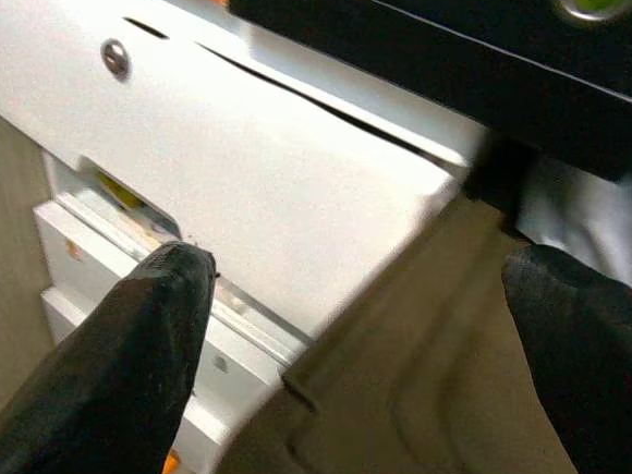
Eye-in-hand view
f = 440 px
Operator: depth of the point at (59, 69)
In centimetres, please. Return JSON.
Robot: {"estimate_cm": 31.0}
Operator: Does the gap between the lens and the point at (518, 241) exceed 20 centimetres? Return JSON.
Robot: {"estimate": true}
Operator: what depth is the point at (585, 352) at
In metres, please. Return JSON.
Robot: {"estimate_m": 0.070}
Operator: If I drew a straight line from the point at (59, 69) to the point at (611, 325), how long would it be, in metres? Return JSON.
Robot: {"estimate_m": 0.355}
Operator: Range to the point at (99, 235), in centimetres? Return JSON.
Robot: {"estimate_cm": 48.8}
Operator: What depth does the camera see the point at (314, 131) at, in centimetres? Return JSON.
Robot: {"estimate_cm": 22.0}
